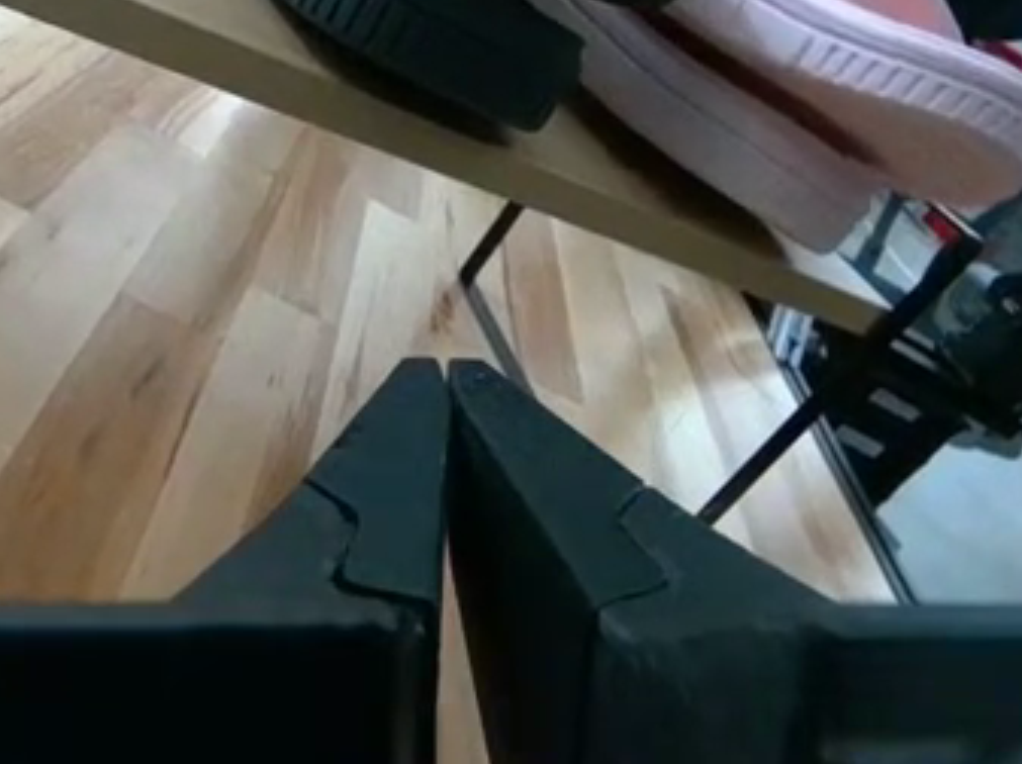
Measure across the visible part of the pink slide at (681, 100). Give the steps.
Real size ~ 3.0 cm
Edges: (653, 144), (713, 53)
Size in the image = sqrt((713 - 653)**2 + (144 - 53)**2) = 109 px
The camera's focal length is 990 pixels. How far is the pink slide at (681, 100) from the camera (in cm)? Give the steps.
Depth = focal length * real size / size in the image = 990 * 3.0 / 109 = 27.2 cm
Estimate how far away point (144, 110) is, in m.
0.51
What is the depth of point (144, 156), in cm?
47.2
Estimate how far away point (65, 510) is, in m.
0.28
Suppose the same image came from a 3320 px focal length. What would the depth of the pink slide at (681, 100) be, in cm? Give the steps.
Depth = focal length * real size / size in the image = 3320 * 3.0 / 109 = 91.4 cm
